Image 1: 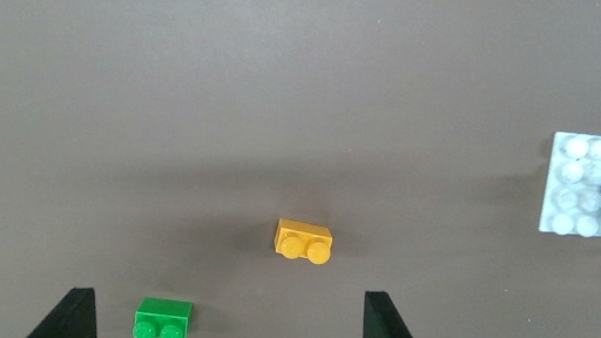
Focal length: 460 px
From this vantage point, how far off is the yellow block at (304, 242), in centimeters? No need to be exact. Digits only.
53
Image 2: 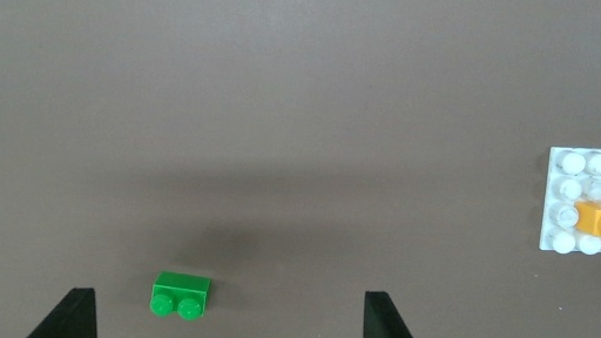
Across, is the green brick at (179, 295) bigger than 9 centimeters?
no
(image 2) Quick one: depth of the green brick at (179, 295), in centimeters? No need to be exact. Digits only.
52
